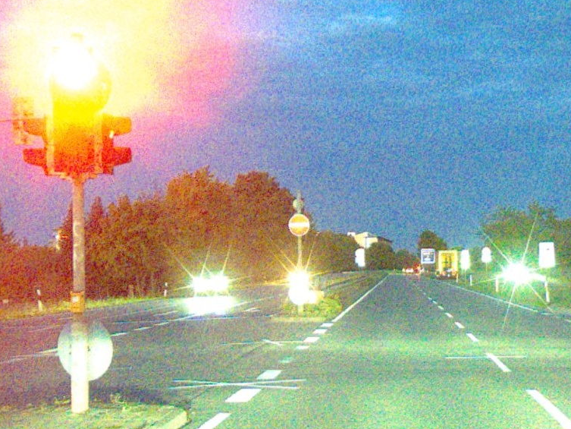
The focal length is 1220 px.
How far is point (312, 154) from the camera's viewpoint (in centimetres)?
3630

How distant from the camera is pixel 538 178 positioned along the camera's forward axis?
46.4m

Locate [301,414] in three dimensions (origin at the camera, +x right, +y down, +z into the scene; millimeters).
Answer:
(171, 2041, 13138)

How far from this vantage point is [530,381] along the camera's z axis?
55.0 feet

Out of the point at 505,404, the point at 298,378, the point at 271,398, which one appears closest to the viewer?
the point at 505,404

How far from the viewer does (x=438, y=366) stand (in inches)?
764

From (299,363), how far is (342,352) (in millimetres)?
2819

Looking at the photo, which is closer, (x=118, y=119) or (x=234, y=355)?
(x=118, y=119)

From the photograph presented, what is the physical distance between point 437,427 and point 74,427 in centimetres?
346

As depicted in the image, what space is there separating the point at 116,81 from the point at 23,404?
4.40m

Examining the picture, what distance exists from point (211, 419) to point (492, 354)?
34.9 ft

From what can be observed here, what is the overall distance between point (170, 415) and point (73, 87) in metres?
3.10

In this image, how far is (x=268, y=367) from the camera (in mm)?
19530

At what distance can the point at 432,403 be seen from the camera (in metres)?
14.0

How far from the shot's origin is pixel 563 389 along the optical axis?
15.4 m

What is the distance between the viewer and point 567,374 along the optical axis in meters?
17.9

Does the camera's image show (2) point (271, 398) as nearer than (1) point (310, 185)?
Yes

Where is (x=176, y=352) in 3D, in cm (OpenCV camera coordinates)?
(-209, 254, 2382)

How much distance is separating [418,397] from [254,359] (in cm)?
675

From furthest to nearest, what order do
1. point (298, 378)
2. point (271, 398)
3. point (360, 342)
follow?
point (360, 342)
point (298, 378)
point (271, 398)

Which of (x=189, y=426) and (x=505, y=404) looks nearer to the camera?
(x=189, y=426)

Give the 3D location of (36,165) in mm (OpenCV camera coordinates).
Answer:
(-2353, -435, 12006)

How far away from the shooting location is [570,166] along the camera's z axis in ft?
151
